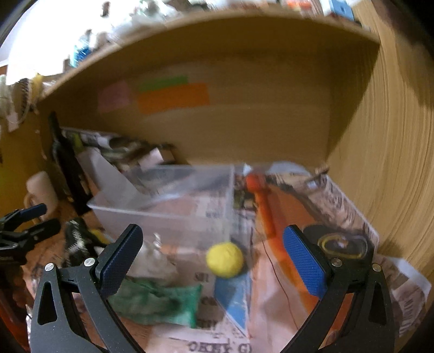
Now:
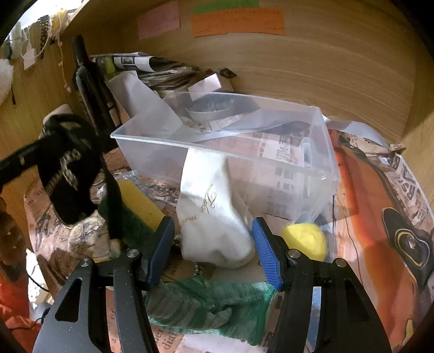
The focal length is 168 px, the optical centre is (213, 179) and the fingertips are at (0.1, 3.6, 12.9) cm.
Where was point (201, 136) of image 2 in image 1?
[151, 200]
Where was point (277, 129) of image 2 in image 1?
[208, 187]
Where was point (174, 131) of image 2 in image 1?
[132, 197]
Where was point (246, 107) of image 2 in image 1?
[183, 174]
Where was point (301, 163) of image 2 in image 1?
[224, 211]
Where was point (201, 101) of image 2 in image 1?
[149, 173]
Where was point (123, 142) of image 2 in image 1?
[98, 211]
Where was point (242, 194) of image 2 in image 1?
[180, 240]
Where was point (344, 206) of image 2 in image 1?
[261, 233]
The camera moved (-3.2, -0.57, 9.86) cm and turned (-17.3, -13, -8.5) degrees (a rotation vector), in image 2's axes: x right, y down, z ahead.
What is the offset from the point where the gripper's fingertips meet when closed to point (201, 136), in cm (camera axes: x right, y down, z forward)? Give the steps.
Match in image 1: (151, 200)
Lens distortion: small
Without the rotation = (151, 200) rotated by (17.3, 13, 8.5) degrees = (193, 143)
Shift in x = 193 − 201 = -8 px, too small to triangulate
Depth ≈ 29.1 cm
Right of the camera ≈ -2.1 cm
Down from the camera ≈ -7.6 cm
Offset = (right, down, depth) − fingertips = (-2.1, -7.6, 29.1) − (0.1, 3.6, 12.9) = (-2.2, -11.2, 16.2) cm
Between the fingers? no
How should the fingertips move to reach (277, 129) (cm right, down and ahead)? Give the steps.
Match in image 1: (208, 187)
Lens distortion: too large to triangulate
Depth ≈ 27.1 cm
Right of the camera ≈ 11.3 cm
Down from the camera ≈ -8.8 cm
Offset = (right, down, depth) − fingertips = (11.3, -8.8, 27.1) − (0.1, 3.6, 12.9) = (11.2, -12.4, 14.2) cm
Between the fingers? no
